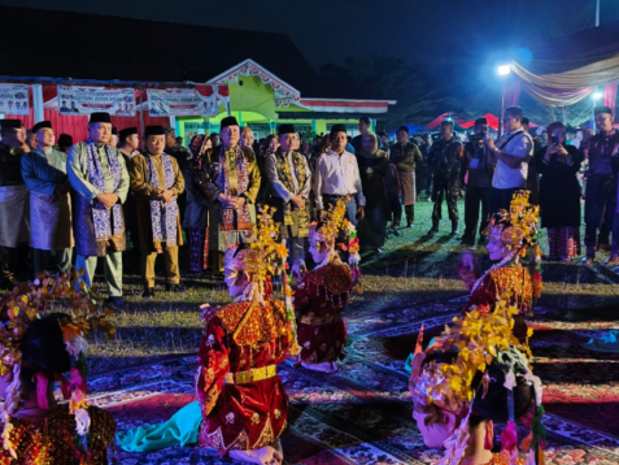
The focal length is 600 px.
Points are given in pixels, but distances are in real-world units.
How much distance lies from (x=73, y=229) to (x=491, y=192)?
17.9 feet

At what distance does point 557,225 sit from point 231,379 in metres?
6.39

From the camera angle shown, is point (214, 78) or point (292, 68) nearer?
point (214, 78)

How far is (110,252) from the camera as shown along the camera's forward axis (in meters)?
5.95

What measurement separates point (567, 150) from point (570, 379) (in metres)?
4.64

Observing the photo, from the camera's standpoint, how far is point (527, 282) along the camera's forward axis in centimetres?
422

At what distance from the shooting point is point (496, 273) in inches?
156

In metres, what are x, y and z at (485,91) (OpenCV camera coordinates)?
(11.39, -9.10, 39.57)

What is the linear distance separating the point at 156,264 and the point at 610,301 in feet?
17.8

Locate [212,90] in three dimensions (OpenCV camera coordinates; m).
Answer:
(-1.84, -2.68, 11.33)

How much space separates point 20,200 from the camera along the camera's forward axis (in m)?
6.53

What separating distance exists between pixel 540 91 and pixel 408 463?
7.62 meters

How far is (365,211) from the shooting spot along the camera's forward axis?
8653 millimetres

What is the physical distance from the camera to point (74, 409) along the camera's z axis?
207cm

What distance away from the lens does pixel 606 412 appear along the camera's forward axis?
3.61m

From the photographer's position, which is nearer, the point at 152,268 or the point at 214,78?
the point at 152,268

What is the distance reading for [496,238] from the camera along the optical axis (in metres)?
4.32

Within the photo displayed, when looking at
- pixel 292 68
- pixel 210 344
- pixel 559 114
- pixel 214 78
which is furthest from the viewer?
pixel 559 114

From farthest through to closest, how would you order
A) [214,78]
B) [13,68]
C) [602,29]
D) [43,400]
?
[13,68] → [214,78] → [602,29] → [43,400]

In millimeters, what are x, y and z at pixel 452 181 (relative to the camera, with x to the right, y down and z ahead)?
(2549, -918, 10928)

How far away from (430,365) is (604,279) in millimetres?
5838

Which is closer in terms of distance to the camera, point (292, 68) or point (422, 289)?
point (422, 289)

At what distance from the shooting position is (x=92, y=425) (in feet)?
7.22
